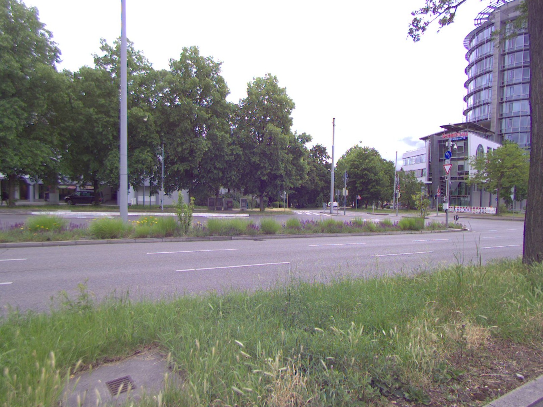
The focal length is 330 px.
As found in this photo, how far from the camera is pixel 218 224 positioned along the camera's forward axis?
1502 centimetres

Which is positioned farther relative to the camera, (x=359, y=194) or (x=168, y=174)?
(x=359, y=194)

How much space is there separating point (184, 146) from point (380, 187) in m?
39.9

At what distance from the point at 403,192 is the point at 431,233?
40.6 metres

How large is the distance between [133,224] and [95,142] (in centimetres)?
2074

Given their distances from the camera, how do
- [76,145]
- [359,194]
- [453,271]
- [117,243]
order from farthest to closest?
[359,194] > [76,145] > [117,243] > [453,271]

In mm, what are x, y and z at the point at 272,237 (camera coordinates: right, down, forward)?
(26, 1488, 15083)

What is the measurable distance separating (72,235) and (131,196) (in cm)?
3748

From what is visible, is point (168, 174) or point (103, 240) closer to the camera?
point (103, 240)

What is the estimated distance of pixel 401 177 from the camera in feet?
191

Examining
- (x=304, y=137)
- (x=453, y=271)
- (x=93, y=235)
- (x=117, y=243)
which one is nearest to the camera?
(x=453, y=271)

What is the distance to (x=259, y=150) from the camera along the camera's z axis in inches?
1431

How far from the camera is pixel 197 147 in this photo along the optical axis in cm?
3035

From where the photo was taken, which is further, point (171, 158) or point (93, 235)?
point (171, 158)

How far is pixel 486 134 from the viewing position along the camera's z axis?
79.7 meters

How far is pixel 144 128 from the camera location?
29532mm

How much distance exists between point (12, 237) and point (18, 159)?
51.3ft

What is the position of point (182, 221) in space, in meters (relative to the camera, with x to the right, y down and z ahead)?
(-3.92, 0.76, 14.62)

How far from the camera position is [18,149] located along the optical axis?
24.2 m

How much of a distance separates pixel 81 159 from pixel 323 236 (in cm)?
2493

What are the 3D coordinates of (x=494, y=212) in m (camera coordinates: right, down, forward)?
(31.29, 1.16, 47.86)

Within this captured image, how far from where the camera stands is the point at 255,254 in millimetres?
9807

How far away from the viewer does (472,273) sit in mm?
5530
